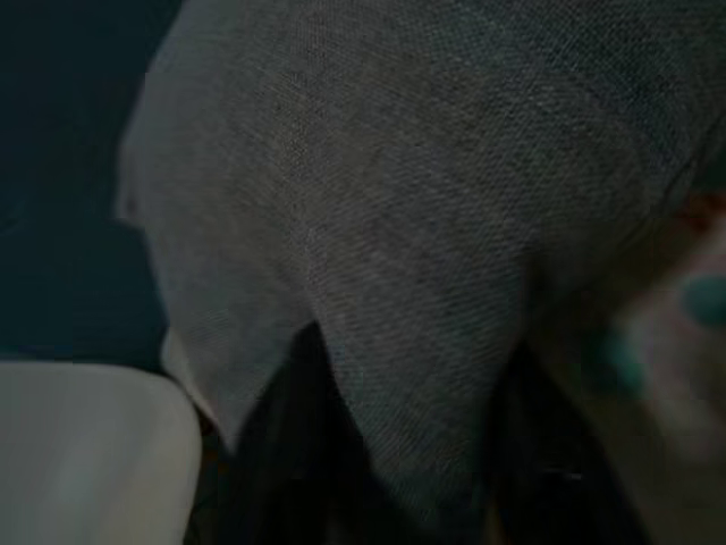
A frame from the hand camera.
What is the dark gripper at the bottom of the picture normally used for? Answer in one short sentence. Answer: It is used for grasping and holding objects.
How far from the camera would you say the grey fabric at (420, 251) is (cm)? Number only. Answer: 7.3
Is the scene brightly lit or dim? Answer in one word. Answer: Dim
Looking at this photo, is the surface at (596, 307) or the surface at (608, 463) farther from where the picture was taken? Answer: surface at (596, 307)
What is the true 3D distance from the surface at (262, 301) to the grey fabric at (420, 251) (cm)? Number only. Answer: 5.9
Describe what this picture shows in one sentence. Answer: A dark, blurry close-up shows a piece of grey woven fabric held at the gripper, with a smooth white object at the lower left and a blurry patterned area on the right.
